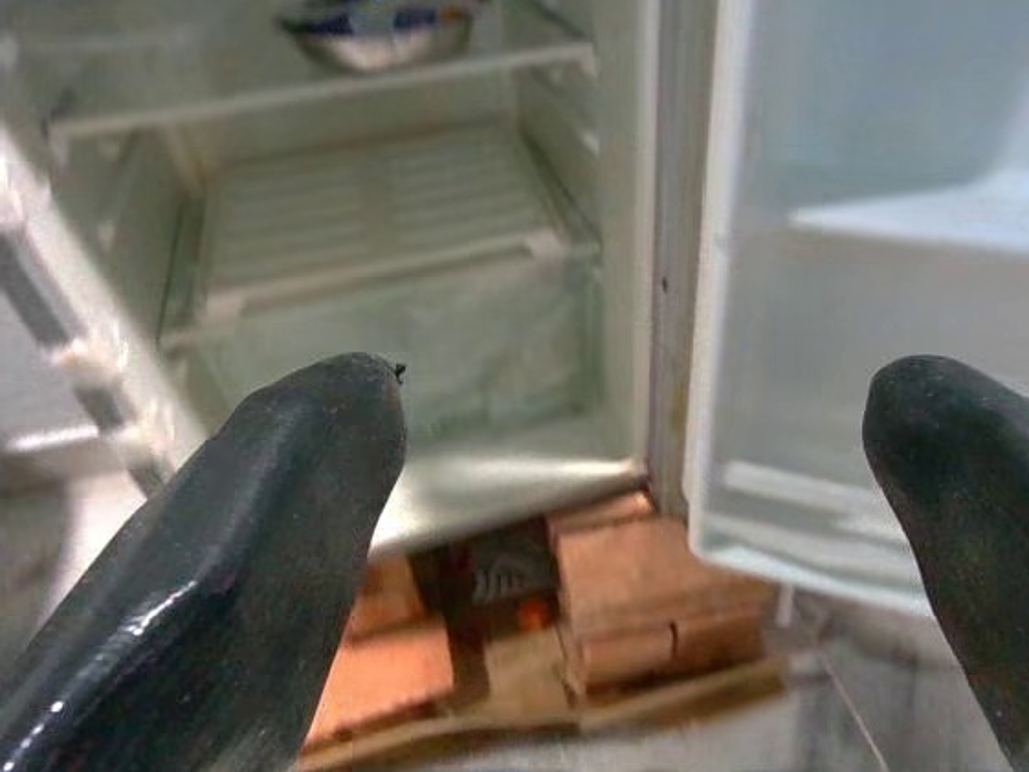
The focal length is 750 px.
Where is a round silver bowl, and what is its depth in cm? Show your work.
Location: (376, 22)
Endpoints: (290, 38), (476, 15)
Size in the image = √((476 − 290)² + (38 − 15)²) = 187 px
Physical size ≈ 13.3 cm
Distance = focal length × physical size / size in the image = 750 × 13.3 / 187 = 53.3 cm
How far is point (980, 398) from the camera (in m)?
0.08
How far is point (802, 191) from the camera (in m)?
0.45
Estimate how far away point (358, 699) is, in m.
0.79
